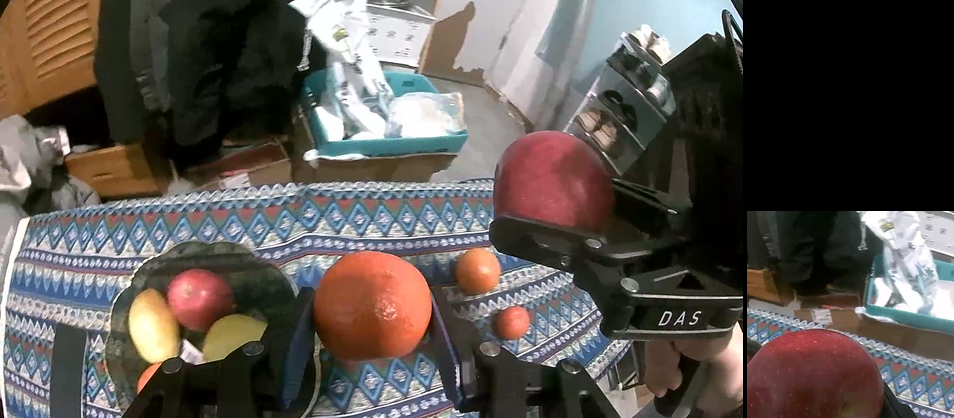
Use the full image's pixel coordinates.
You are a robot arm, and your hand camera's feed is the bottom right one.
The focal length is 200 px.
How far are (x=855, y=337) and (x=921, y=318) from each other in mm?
202

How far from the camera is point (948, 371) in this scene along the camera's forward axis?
339mm

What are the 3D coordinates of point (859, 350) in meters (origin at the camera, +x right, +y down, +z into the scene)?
(0.005, 0.017, 0.095)

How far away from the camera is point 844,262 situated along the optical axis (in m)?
0.65

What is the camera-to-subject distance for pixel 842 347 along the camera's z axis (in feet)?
0.29

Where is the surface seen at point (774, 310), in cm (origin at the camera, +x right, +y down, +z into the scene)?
(-40.0, -2.3, 98.3)

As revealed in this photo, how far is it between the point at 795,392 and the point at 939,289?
53.2 centimetres

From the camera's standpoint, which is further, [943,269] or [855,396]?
[943,269]

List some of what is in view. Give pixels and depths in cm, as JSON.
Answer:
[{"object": "big glossy apple", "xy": [810, 399], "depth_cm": 7.0}]

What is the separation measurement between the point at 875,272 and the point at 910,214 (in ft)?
0.73

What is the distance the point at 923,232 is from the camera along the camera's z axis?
63.2 centimetres

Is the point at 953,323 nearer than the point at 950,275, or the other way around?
the point at 953,323

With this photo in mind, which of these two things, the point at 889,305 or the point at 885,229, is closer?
the point at 885,229

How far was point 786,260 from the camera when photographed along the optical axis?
0.58 m

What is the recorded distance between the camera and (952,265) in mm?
640

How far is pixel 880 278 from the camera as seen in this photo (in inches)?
24.56

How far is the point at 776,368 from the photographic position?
0.07 meters

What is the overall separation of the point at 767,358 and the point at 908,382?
317 mm
